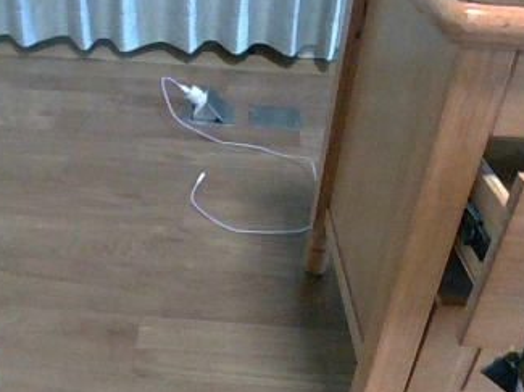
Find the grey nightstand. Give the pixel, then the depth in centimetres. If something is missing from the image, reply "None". None
